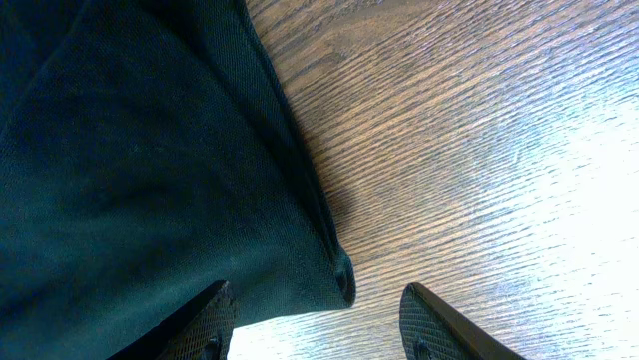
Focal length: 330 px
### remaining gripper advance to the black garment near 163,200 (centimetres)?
~5.8 cm

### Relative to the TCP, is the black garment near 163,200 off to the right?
No

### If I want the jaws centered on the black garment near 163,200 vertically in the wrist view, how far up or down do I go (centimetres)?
0.1 cm up

